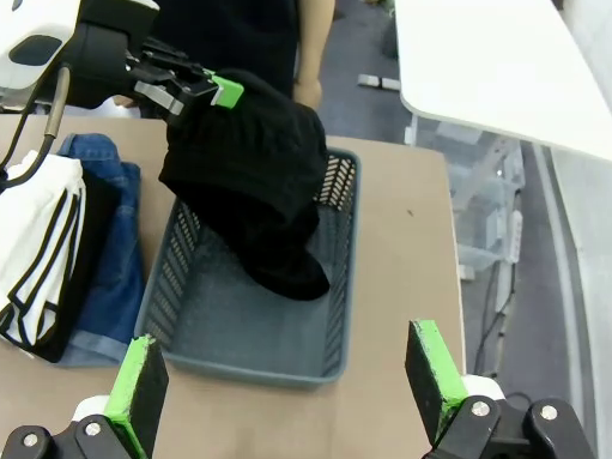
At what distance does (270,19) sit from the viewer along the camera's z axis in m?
0.747

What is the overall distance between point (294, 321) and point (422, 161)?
36.5cm

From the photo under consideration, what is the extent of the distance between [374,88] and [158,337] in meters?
1.893

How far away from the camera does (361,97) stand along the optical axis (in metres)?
2.061

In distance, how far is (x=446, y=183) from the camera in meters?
0.719

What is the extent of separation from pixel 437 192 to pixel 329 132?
1270mm

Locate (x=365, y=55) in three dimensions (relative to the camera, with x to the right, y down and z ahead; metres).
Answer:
(0.325, -0.943, 2.234)

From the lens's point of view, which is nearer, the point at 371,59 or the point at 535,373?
the point at 535,373

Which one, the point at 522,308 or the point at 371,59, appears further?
the point at 371,59

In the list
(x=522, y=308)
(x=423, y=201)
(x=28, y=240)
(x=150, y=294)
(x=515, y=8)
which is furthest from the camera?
(x=522, y=308)

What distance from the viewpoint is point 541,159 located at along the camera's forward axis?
6.534 ft

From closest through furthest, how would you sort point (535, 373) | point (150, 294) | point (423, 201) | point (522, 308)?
1. point (150, 294)
2. point (423, 201)
3. point (535, 373)
4. point (522, 308)

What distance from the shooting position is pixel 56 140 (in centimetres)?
69.9

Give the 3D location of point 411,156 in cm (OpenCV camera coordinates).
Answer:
(18.4, -12.8, 74.3)

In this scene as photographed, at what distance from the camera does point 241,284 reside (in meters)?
0.594

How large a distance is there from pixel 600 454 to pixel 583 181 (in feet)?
3.811

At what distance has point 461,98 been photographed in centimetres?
84.5

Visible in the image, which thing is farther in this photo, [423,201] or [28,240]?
[423,201]

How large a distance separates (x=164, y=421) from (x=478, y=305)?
1403 mm

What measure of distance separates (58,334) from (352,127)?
1.673 metres

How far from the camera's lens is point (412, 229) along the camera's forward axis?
66.6cm

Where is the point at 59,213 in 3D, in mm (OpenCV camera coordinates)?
(-328, -20, 517)

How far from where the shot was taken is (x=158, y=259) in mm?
469
